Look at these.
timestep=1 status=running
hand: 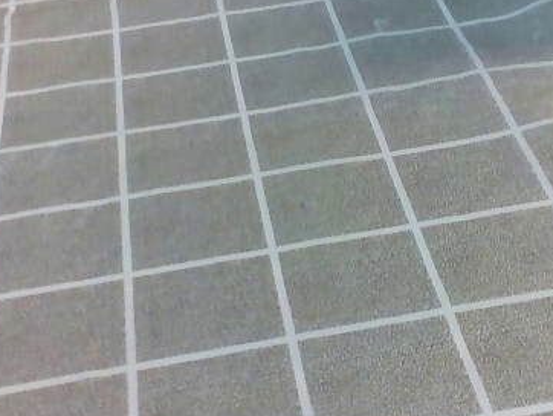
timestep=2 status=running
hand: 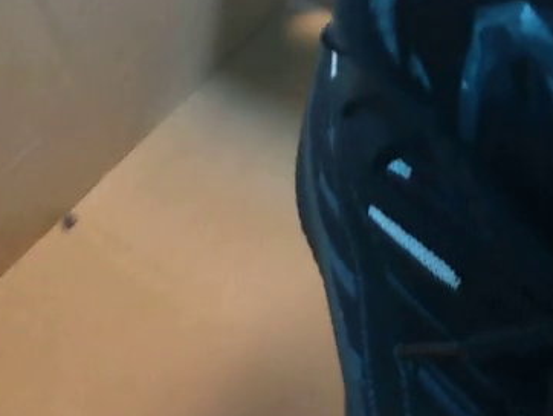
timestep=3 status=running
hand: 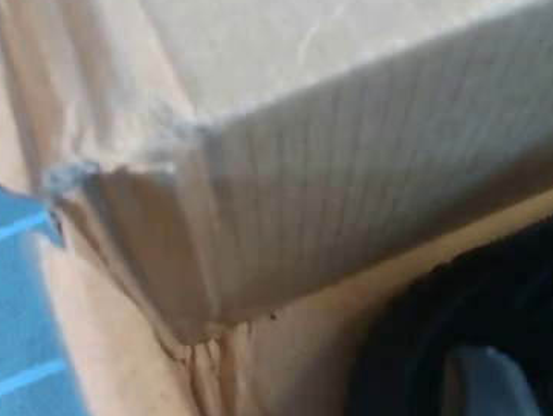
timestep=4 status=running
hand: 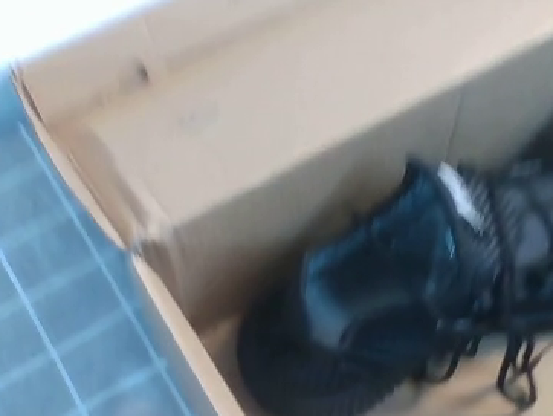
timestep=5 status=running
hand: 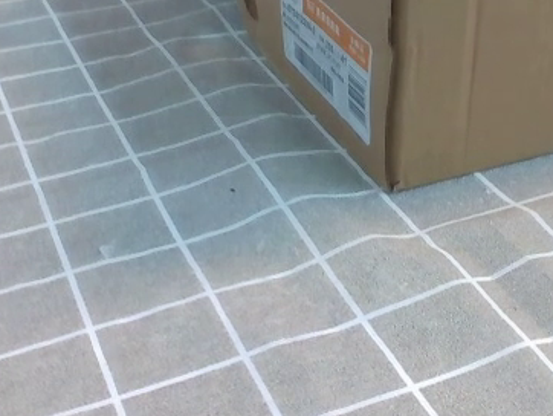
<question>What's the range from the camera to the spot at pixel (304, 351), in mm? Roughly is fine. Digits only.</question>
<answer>339</answer>
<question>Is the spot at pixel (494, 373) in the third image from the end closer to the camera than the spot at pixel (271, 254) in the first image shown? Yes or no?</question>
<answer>yes</answer>
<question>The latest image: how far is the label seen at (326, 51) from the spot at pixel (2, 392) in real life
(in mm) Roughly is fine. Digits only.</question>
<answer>219</answer>
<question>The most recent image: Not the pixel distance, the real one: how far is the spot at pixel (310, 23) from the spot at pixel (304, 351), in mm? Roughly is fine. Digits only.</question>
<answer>185</answer>
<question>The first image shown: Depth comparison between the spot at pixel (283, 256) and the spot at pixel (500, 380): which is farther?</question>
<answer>spot at pixel (283, 256)</answer>
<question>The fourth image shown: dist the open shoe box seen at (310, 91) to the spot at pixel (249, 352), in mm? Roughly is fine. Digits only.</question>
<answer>147</answer>
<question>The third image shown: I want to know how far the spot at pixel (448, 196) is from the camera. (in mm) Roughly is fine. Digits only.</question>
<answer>219</answer>
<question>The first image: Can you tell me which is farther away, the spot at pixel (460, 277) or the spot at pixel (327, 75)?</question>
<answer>spot at pixel (327, 75)</answer>
